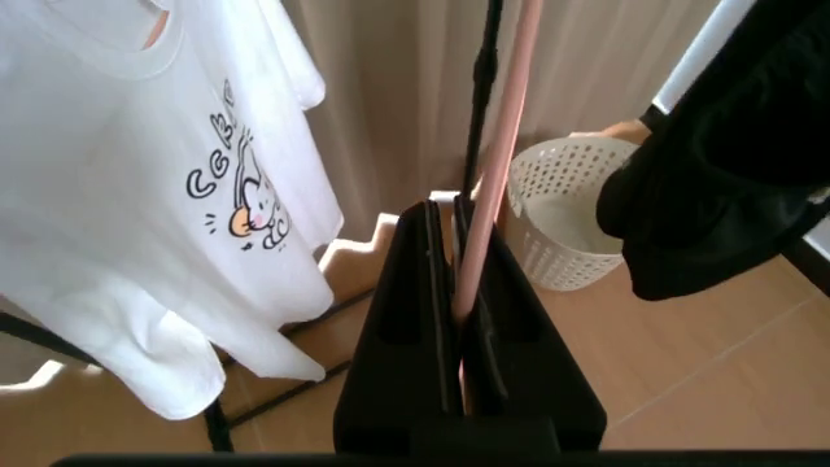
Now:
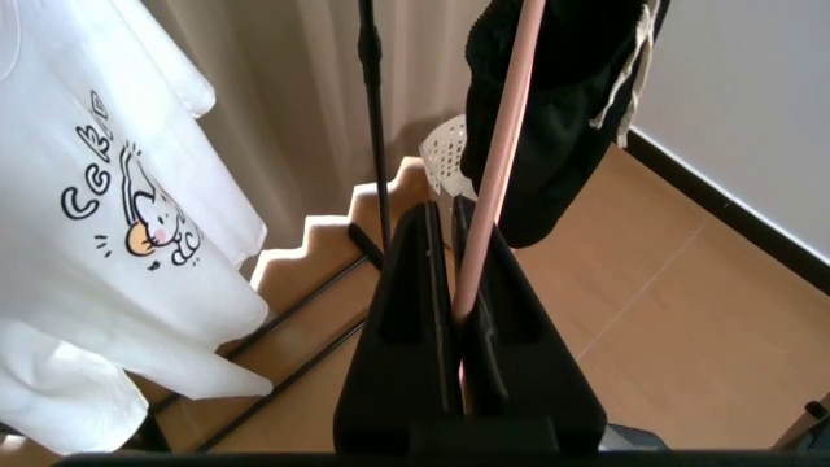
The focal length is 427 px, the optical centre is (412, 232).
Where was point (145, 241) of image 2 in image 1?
[245, 224]
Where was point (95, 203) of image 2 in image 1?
[213, 185]
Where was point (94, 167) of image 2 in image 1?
[217, 153]
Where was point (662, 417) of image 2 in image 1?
out of view
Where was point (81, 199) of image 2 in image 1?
[203, 180]
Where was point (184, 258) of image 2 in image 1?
[273, 243]
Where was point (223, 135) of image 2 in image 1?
[324, 127]
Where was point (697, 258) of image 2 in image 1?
[791, 332]
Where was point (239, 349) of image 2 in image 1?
[297, 329]
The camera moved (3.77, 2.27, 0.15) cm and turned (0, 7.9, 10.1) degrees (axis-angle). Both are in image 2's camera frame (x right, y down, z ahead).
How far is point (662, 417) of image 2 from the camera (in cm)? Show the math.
In image 1: out of view, so can't triangulate
Depth ~ 110.3 cm
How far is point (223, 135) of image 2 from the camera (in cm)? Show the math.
In image 1: (324, 127)
Lens distortion: small
With the camera's turn undone = (324, 127) rotated by (0, -7.9, -10.1) degrees = (243, 146)
Parallax in x = 243 - 223 = 20 px
Pixels from centre = 243 - 412 = -169 px
Depth = (focal length * move right - pixels from centre * move ahead) / parallax = (427 * 3.77 - (-169) * 0.15) / 20 = (1609.79 - (-25.35)) / 20 = 1635.14 / 20 = 81.8 cm
